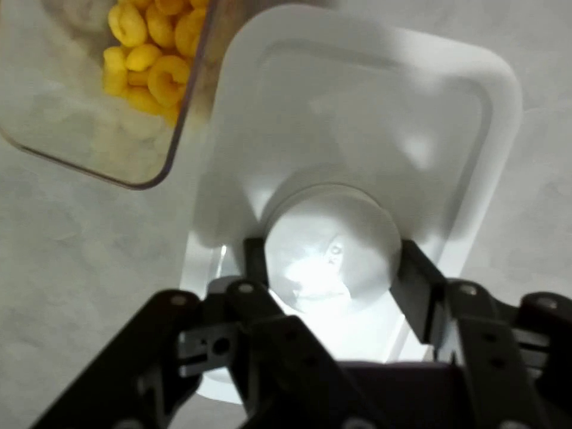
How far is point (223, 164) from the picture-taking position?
16.1 cm

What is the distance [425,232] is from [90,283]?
38.0cm

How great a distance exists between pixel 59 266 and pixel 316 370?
0.43 meters

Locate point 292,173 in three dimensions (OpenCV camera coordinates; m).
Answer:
(0.002, -0.015, 0.165)

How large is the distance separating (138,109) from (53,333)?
286 mm

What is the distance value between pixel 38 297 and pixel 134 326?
43.2 centimetres

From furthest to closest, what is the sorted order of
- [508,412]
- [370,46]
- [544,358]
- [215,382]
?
[215,382]
[370,46]
[544,358]
[508,412]

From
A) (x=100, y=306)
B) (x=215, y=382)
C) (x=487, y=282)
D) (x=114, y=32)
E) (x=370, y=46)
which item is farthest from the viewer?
(x=100, y=306)

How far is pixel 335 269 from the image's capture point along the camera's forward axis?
0.16 metres

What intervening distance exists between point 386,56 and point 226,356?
109mm

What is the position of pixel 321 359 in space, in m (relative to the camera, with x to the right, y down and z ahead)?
(0.007, 0.029, 0.089)

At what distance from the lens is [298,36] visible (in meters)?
0.14

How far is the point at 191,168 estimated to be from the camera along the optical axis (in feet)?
1.28

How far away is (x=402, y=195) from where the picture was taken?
6.76 inches

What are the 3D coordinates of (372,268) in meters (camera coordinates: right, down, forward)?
(0.032, 0.020, 0.164)

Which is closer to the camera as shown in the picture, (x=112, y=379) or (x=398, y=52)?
(x=112, y=379)

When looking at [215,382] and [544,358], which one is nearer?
[544,358]

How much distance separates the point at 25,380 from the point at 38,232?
21.3 centimetres

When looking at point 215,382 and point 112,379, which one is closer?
point 112,379

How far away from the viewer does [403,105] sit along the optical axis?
15.8 centimetres

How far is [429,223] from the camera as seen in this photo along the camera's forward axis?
177 millimetres

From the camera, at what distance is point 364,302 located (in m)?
0.17

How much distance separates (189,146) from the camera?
38.1 cm
